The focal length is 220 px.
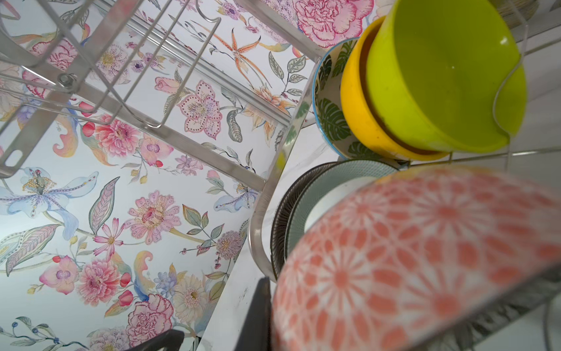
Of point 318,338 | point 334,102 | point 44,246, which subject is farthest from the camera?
point 44,246

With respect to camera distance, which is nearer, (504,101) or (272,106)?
(504,101)

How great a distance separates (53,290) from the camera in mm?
621

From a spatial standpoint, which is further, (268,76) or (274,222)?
(268,76)

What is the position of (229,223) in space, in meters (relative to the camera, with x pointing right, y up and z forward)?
(-0.176, -0.151, 0.773)

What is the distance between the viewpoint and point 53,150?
60.6 cm

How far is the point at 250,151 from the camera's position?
2.578 feet

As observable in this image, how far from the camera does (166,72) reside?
2.255ft

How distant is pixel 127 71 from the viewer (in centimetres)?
65.2

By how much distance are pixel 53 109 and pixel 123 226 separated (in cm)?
62.4

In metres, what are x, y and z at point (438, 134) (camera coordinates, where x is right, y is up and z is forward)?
(0.090, 0.022, 0.127)

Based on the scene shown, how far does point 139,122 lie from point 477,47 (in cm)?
27.0

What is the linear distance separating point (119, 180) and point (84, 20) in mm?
443

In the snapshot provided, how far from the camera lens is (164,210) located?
27.77 inches

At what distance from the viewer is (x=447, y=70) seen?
0.18 metres

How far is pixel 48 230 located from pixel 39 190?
0.10 meters

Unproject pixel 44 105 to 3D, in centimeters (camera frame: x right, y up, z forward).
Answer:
(-17.2, 4.7, 15.6)

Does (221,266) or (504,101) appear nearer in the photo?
(504,101)

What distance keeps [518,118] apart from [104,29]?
312mm

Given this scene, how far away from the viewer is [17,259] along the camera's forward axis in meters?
0.59

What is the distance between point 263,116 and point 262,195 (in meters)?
0.62

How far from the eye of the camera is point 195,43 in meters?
0.63

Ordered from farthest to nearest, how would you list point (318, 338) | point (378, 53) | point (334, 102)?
point (334, 102)
point (378, 53)
point (318, 338)
